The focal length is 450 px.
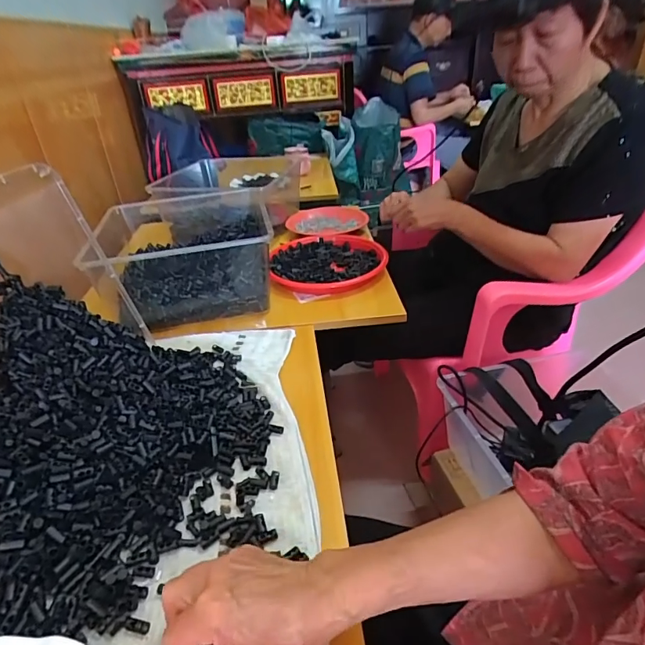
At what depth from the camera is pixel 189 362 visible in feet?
2.061

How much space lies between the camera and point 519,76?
0.741 m

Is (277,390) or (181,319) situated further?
(181,319)

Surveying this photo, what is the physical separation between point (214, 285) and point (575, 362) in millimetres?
671

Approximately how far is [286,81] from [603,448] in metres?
1.999

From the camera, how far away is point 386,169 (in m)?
1.853

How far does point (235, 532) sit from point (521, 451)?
1.671 feet

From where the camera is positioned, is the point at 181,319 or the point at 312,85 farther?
the point at 312,85

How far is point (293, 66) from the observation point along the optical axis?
1.928m

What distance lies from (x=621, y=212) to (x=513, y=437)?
0.422 m

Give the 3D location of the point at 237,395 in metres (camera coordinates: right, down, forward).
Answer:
(-0.110, 0.095, 0.586)

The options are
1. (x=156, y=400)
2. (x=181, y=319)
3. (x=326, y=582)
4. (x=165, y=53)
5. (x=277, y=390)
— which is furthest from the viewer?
(x=165, y=53)

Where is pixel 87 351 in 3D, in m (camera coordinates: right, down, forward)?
(-0.286, 0.036, 0.547)

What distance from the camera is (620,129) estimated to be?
713 millimetres

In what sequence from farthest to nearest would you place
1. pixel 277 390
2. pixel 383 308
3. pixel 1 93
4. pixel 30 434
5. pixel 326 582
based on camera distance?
pixel 1 93 > pixel 383 308 > pixel 277 390 > pixel 30 434 > pixel 326 582

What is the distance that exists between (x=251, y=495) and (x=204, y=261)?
0.519 metres

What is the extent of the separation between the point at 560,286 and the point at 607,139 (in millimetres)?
247

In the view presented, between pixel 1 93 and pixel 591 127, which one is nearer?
pixel 591 127

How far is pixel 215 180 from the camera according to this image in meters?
1.372

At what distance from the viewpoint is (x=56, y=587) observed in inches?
15.27

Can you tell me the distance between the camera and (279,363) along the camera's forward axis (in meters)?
0.638

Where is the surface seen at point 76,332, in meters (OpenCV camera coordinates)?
(-0.309, 0.012, 0.565)

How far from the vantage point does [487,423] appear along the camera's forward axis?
2.664ft
